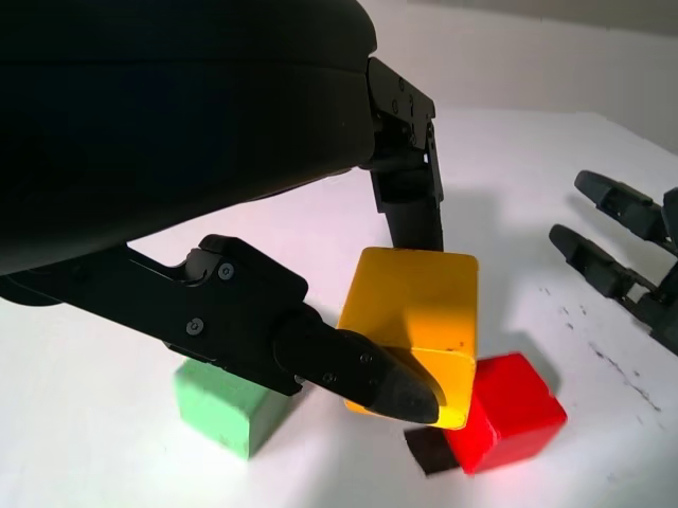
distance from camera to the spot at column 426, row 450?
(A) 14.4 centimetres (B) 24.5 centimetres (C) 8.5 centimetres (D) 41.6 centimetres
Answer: B
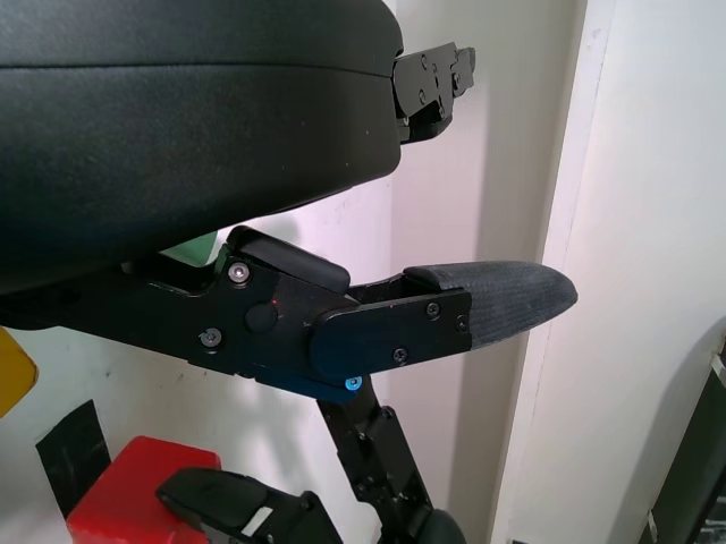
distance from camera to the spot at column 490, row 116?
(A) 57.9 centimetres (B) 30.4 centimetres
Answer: A
